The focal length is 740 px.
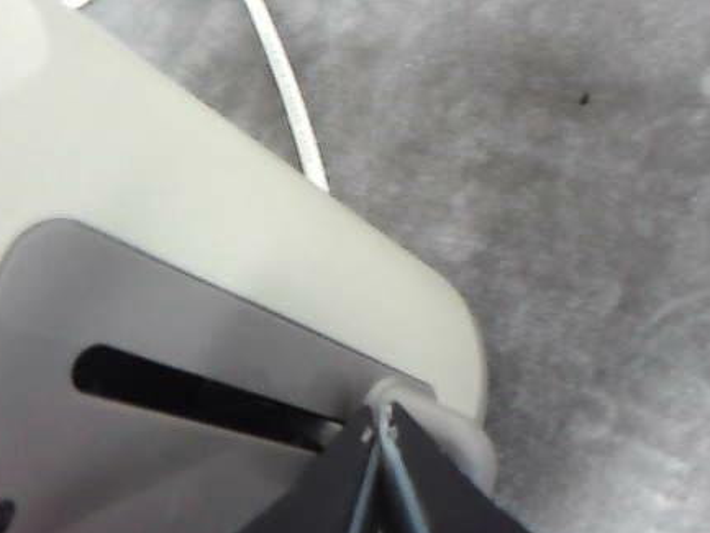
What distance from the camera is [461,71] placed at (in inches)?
9.86

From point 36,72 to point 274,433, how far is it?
7.2 cm

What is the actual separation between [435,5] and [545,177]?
3.43 inches

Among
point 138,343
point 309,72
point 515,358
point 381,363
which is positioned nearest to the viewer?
point 138,343

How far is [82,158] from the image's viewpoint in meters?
0.097

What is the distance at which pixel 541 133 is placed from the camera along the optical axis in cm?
22.5

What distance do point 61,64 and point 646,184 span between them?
0.516ft

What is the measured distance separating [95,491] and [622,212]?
0.156 meters

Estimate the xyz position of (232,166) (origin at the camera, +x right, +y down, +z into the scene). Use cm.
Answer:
(-2.0, -1.6, 12.1)

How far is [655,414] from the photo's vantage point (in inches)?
7.12

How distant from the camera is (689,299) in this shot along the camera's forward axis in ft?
0.608

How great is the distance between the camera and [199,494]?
0.113m

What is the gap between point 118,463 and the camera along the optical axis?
101 mm

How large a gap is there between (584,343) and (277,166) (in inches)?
4.15

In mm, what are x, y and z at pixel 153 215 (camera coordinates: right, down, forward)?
(-28, -7, 105)

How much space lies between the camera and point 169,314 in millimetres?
107

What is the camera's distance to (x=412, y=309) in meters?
0.162

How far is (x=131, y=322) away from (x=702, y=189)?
15.5 cm

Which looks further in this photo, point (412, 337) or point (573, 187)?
point (573, 187)

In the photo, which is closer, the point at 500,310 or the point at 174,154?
the point at 174,154

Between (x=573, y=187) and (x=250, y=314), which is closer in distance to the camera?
(x=250, y=314)

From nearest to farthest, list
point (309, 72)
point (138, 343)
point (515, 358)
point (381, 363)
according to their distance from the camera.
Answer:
point (138, 343) < point (381, 363) < point (515, 358) < point (309, 72)

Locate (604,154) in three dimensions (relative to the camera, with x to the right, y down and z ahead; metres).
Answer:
(0.072, -0.032, 0.212)
